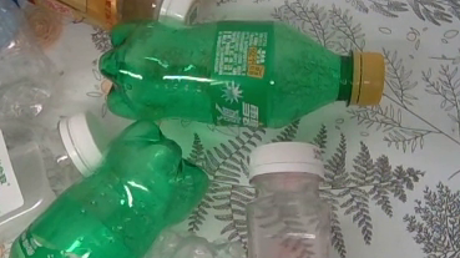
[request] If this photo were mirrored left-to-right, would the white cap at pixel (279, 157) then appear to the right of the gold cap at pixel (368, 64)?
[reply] yes
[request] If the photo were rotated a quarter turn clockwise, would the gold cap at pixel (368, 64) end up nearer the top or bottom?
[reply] bottom
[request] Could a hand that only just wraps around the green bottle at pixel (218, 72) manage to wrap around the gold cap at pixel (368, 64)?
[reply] yes
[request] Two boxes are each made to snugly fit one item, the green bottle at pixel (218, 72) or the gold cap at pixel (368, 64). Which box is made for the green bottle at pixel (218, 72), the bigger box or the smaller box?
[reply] the bigger box
